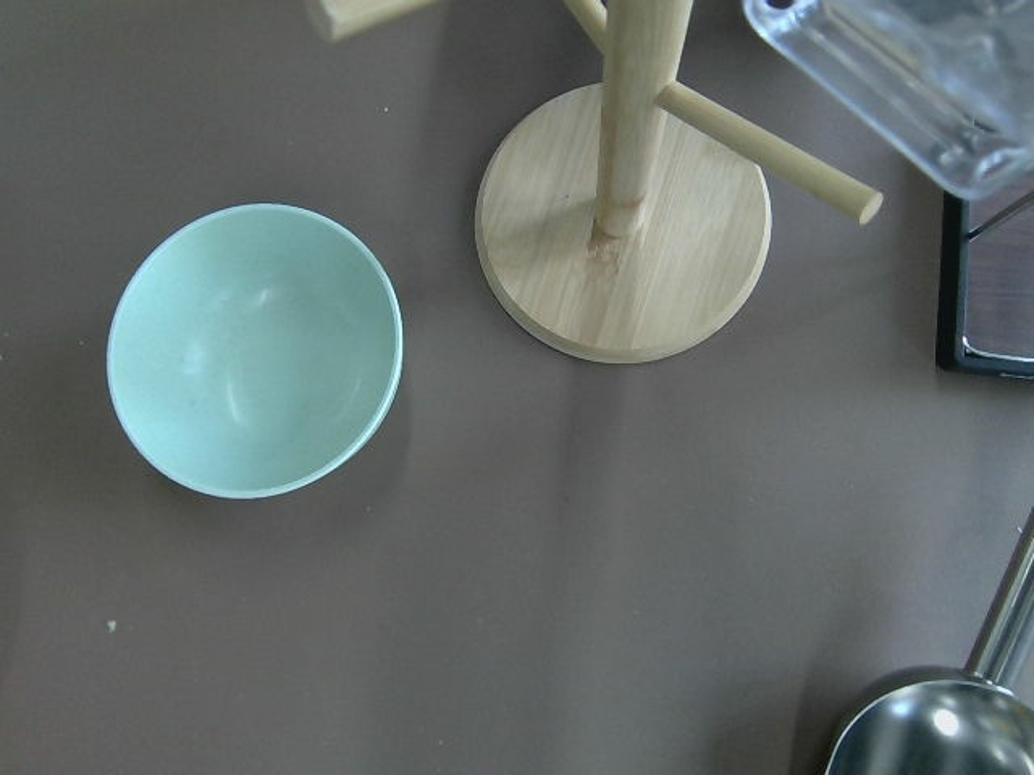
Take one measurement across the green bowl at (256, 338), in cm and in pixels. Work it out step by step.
Physical span ≈ 13.4 cm
Edges: (118, 418), (390, 283)
Apparent span = √((390 - 118)² + (418 - 283)²) = 304 px
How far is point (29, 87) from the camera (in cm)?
42.7
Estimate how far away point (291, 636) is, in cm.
36.3
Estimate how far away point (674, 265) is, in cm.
37.1
